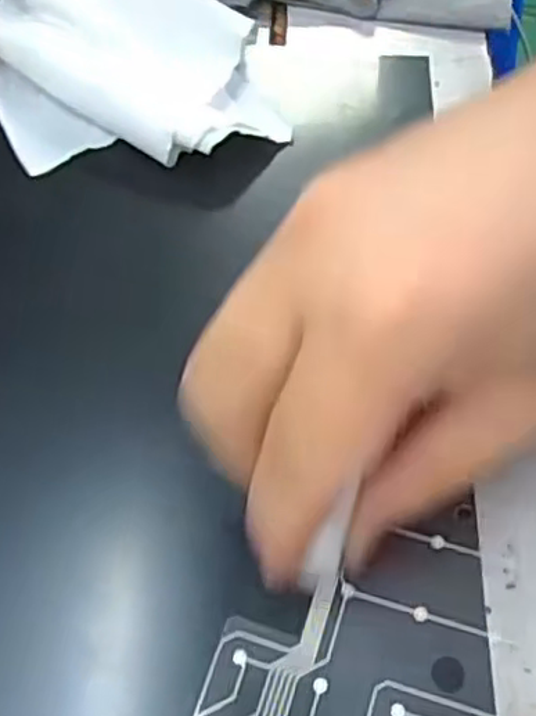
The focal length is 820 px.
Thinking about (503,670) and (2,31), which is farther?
(2,31)

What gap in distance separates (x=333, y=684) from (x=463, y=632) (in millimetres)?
35

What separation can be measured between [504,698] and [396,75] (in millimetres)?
221

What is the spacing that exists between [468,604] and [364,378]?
90 mm

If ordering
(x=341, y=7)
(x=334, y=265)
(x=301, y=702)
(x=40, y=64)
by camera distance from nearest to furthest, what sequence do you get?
(x=334, y=265)
(x=301, y=702)
(x=40, y=64)
(x=341, y=7)

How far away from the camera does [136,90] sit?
0.946ft

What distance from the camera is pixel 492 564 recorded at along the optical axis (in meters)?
0.21

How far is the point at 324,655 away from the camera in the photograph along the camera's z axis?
0.659 ft

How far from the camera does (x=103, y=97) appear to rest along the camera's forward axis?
29.0 cm

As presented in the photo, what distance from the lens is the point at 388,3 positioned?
1.064 feet

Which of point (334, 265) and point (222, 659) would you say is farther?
point (222, 659)

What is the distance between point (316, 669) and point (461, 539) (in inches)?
1.96

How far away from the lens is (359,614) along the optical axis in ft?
0.68

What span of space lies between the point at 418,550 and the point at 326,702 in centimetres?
4.4

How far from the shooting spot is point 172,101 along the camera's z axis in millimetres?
284

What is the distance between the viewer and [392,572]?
8.30 inches

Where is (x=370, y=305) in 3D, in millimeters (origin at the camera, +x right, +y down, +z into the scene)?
(18, -9, 141)

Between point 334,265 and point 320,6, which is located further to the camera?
point 320,6

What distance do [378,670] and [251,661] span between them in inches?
1.22

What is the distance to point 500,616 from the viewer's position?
20.3 centimetres

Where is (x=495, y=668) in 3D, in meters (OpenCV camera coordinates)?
(0.055, 0.075, 0.198)

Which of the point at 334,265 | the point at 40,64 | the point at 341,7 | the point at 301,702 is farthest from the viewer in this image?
the point at 341,7

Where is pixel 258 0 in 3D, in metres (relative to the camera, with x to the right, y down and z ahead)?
(-0.003, -0.146, 0.331)
